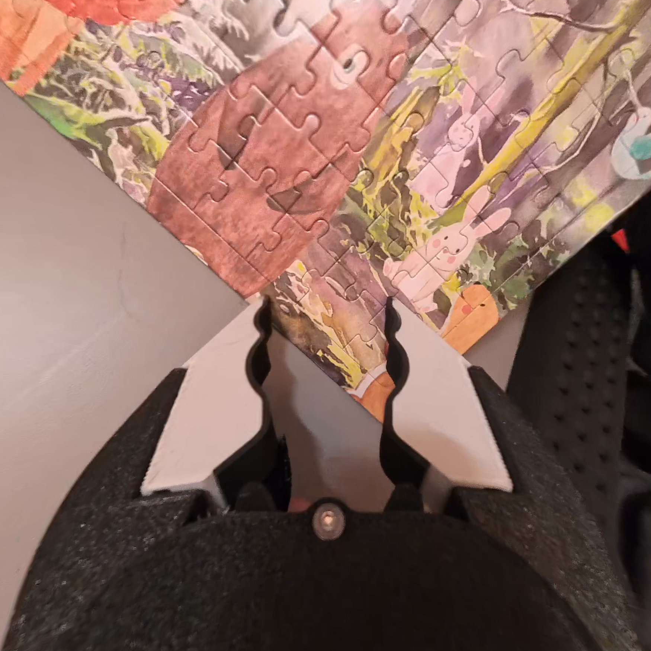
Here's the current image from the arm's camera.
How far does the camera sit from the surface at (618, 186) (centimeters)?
12.8 centimeters
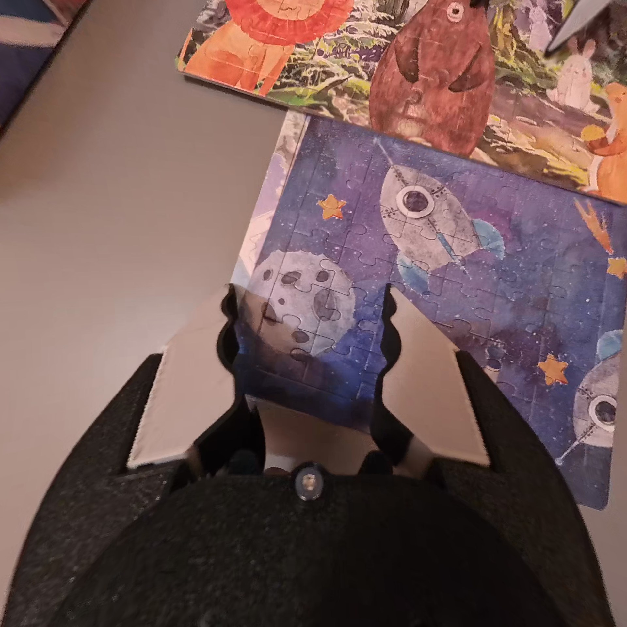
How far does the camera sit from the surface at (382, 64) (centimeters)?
18.1 centimeters
